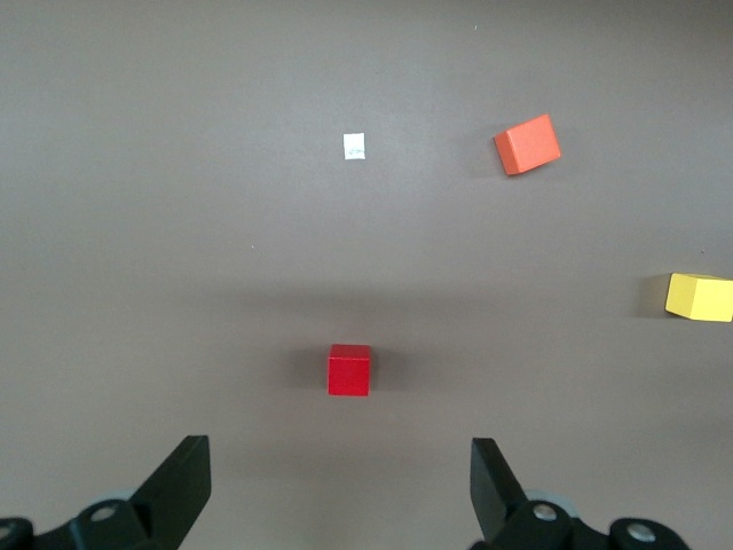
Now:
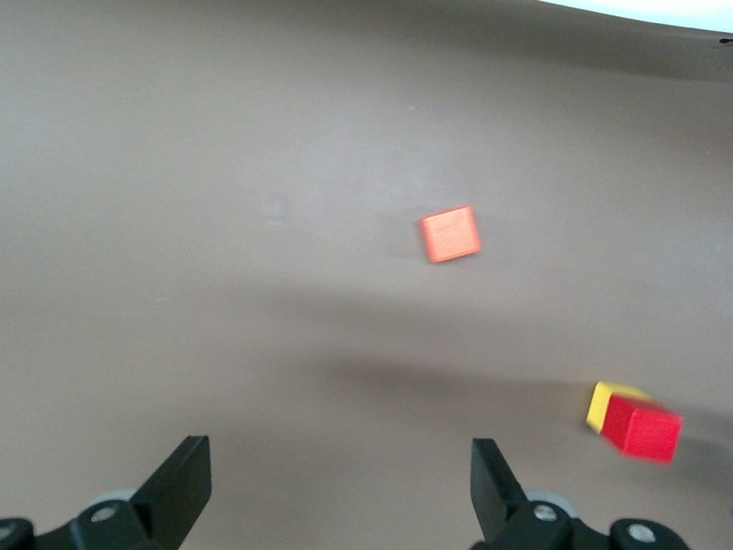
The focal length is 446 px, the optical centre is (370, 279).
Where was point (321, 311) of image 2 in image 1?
[408, 238]
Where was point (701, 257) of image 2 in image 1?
out of view
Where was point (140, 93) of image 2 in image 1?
[207, 45]
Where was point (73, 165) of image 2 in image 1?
[150, 126]
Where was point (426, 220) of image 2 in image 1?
[505, 134]
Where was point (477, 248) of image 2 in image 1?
[557, 154]
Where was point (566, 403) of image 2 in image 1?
[647, 297]
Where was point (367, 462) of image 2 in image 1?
[465, 377]
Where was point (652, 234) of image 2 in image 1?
[717, 122]
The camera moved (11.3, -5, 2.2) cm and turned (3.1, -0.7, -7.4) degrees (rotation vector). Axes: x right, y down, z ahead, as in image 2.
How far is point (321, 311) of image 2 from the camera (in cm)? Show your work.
Same point in image 1: (408, 238)
Lens distortion: small
Corrected for the turn = (408, 238) rotated by (-3.1, 0.7, 7.4) degrees = (417, 268)
Disparity in x = 417 − 321 = 96 px
Pixels from centre = 417 − 370 = 47 px
Depth = (focal length × move right − pixels from centre × move ahead) / disparity = (446 × 11.3 − 47 × 2.2) / 96 = (5039.8 − 103.4) / 96 = 4936.4 / 96 = 51.4 cm
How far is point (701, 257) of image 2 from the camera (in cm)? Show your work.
Same point in image 1: out of view, so can't triangulate
Depth ≈ 49.8 cm
